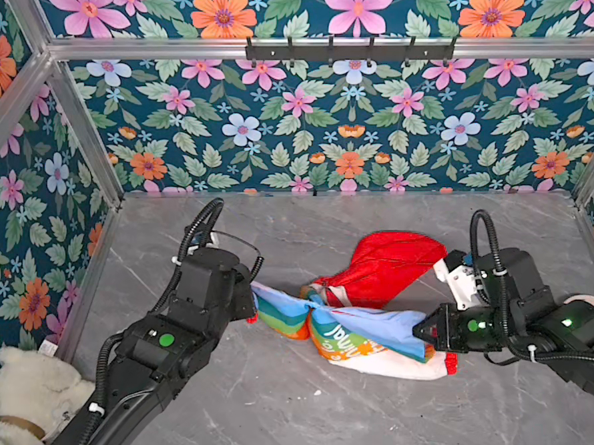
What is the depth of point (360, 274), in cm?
104.2
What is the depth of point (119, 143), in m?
1.146
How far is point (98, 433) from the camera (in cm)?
45.4
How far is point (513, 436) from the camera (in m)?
0.861
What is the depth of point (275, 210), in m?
1.199
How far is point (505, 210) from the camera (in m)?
1.201
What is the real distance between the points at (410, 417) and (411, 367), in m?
0.089
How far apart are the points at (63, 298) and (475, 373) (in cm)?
86.9
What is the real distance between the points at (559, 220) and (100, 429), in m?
1.089
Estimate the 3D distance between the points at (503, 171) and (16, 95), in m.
1.054
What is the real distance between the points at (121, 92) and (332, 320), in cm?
67.5
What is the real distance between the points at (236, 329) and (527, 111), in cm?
79.2
